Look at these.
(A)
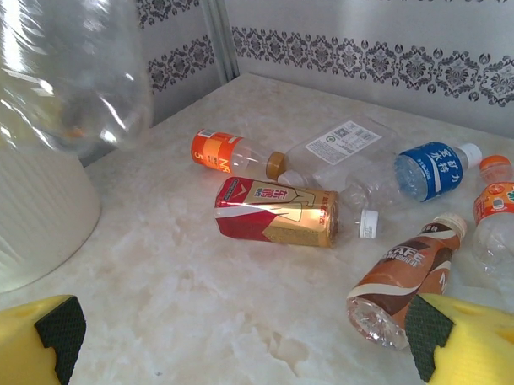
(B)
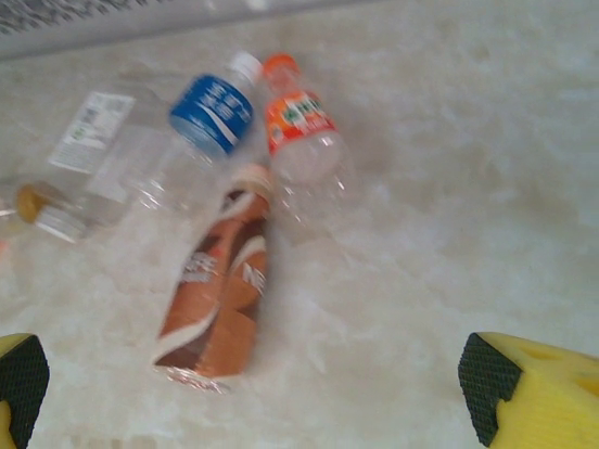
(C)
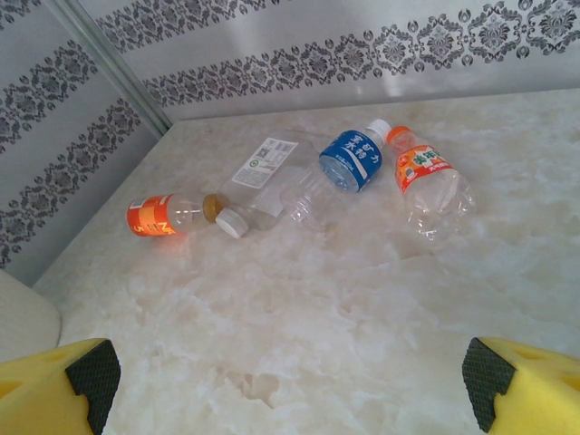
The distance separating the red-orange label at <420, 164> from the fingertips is 29.8 cm.
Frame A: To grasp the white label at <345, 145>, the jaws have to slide right.
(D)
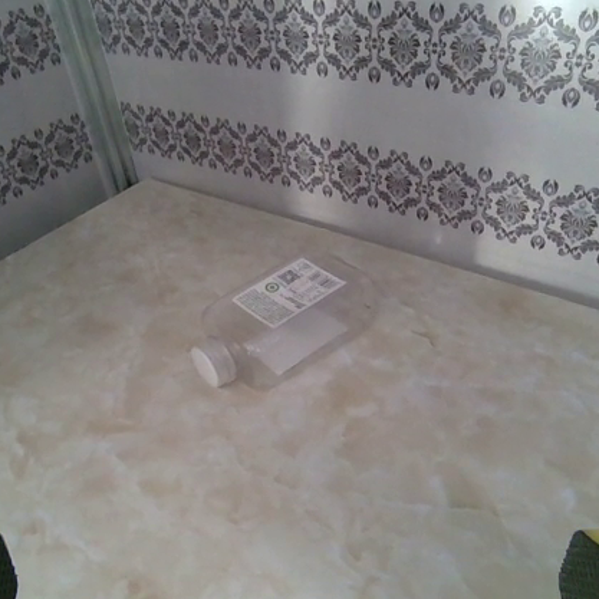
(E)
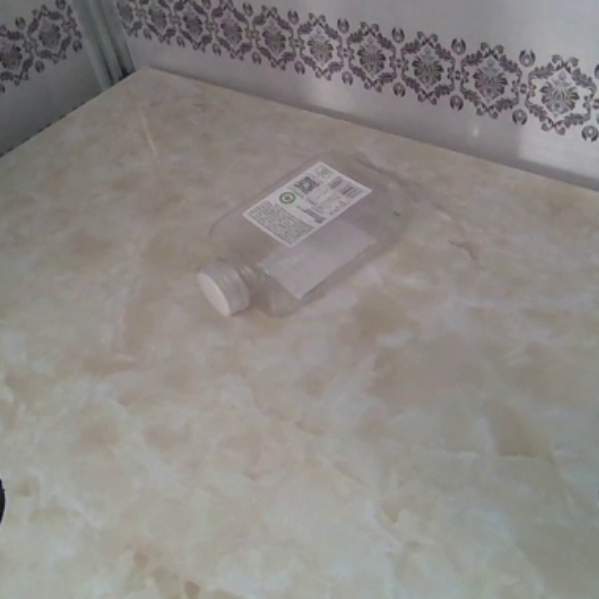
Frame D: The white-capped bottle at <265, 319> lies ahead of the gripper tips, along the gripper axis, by 36.6 cm.
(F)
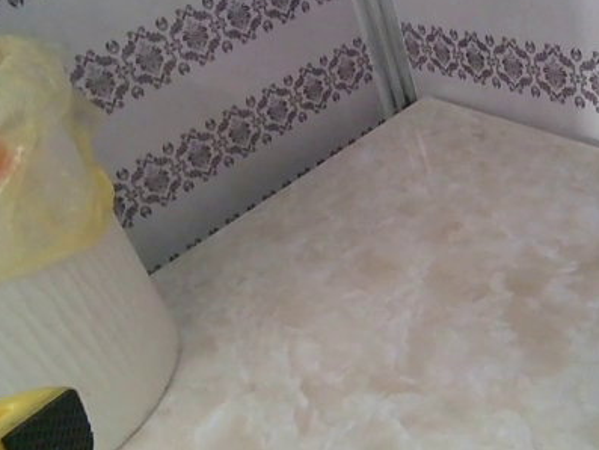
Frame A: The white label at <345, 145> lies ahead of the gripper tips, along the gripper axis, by 35.3 cm.
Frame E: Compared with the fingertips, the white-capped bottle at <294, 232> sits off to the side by 0.3 cm to the left.
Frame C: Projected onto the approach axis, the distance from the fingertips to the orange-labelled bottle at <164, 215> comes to 38.1 cm.
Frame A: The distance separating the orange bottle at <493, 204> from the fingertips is 33.5 cm.
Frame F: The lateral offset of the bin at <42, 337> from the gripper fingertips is 23.4 cm to the left.
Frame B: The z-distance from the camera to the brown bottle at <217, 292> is 26.6 cm.
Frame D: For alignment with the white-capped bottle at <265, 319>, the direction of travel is left.
